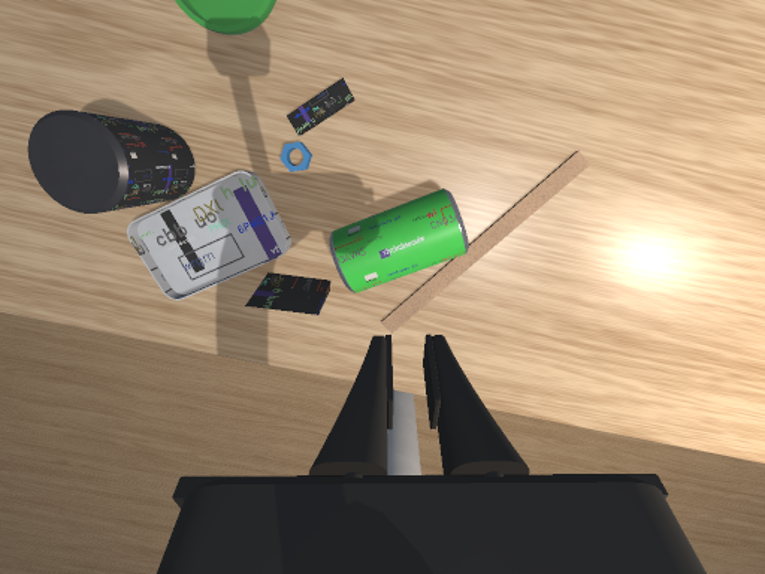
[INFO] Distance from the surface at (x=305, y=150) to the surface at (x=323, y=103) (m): 0.05
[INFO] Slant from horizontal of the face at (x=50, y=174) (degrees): 0
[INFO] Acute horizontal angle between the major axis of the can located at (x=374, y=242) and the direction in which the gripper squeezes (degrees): 21
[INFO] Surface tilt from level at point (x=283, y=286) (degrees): 80
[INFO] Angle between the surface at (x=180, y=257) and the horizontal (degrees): 0
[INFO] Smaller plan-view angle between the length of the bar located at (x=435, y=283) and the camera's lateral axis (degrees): 44
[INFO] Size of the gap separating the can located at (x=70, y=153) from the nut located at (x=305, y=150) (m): 0.09
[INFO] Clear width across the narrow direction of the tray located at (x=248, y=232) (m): 0.09
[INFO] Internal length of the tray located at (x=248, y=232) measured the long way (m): 0.15
